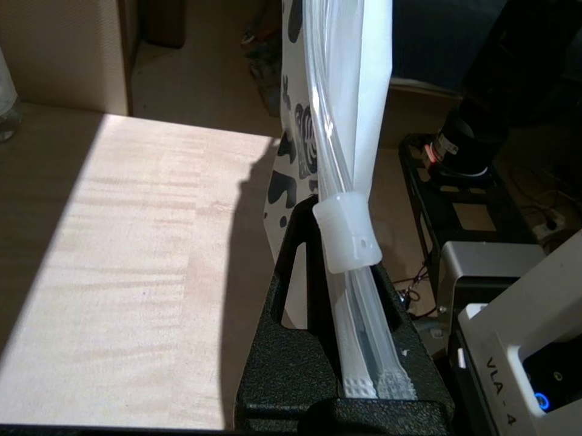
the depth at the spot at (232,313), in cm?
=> It's 22.4 centimetres away.
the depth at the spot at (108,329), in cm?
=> It's 20.1 centimetres away.
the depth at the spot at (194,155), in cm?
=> It's 29.4 centimetres away.
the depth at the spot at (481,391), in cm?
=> It's 39.0 centimetres away.
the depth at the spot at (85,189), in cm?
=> It's 25.2 centimetres away.
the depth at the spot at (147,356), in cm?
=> It's 19.7 centimetres away.
